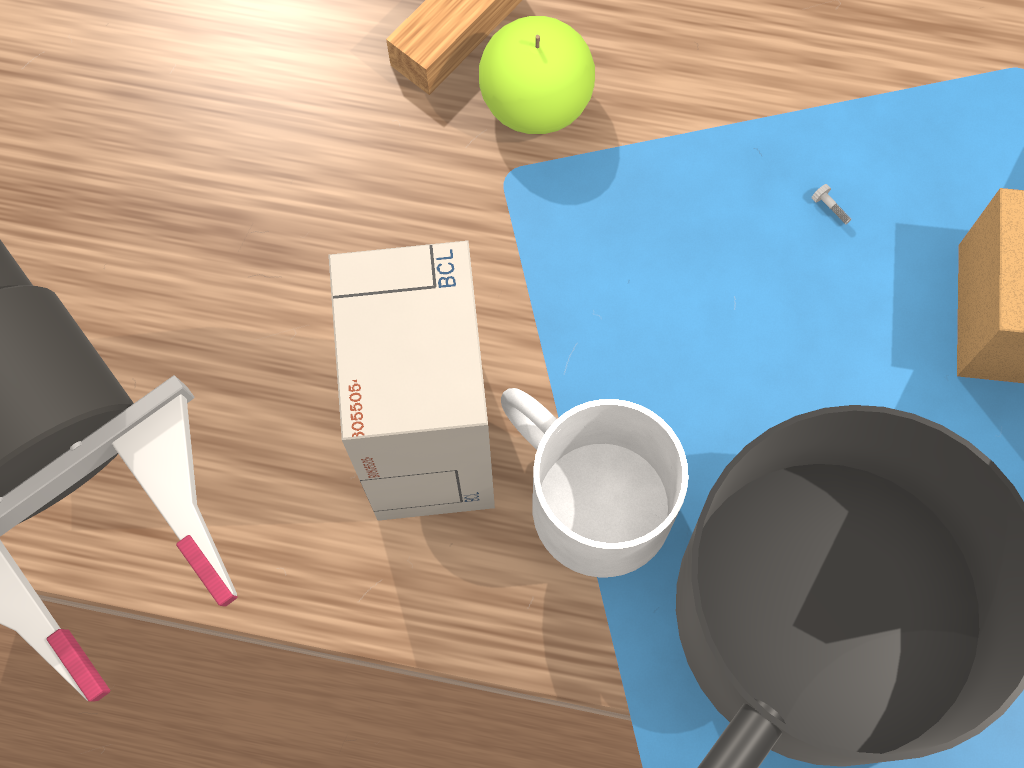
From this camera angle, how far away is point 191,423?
2.575 feet

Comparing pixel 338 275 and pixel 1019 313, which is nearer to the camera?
pixel 338 275

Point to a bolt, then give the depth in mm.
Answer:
(830, 202), 816 mm

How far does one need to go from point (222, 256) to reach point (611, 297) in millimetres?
229

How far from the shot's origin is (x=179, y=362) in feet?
2.613

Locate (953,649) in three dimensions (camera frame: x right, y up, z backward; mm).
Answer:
(234, -141, -738)

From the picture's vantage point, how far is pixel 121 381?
793 mm

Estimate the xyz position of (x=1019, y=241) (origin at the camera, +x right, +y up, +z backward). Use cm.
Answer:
(26.8, 7.5, -73.4)

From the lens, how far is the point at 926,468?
727 millimetres

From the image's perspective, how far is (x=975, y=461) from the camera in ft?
2.241

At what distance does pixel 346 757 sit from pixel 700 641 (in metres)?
0.809

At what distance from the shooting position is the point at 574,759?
54.81 inches

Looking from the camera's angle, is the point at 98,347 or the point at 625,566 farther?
the point at 98,347

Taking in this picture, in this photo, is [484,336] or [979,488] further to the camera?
[484,336]

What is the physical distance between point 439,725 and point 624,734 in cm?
18.7

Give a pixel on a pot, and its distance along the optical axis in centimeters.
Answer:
[855, 591], 74.8 centimeters

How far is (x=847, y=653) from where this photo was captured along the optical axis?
738mm

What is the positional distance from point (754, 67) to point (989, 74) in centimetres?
14.4

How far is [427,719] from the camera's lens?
4.611 feet
